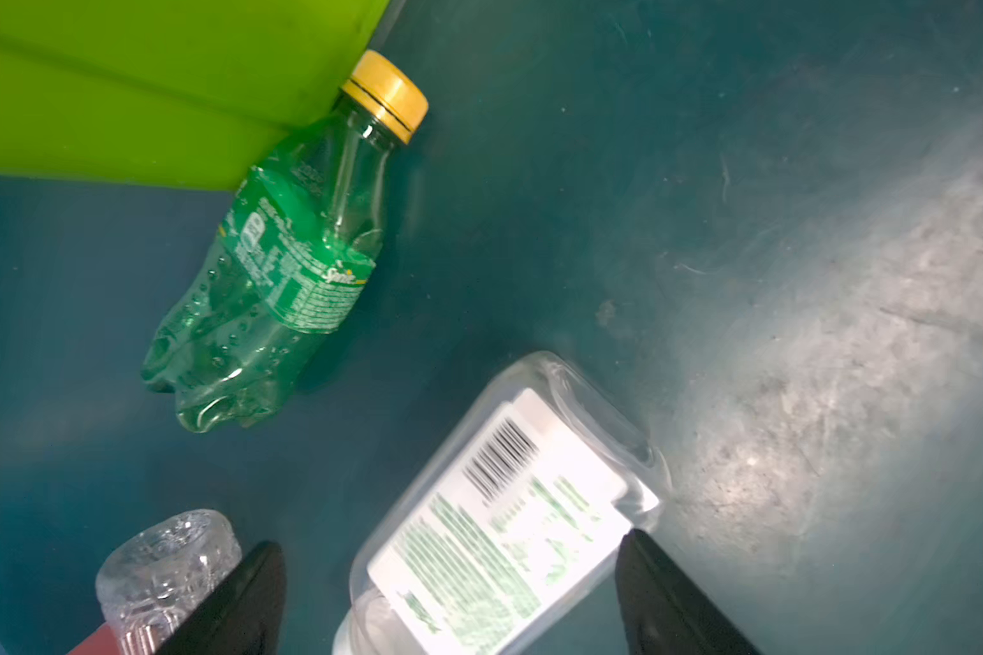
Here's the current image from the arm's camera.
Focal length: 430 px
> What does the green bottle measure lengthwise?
6.1 in, roughly.
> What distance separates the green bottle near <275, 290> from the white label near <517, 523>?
Around 4.5 in, point to point.
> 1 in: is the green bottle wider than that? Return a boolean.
true
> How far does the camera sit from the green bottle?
The depth is 6.2 in.
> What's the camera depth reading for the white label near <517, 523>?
It's about 5.5 in away.
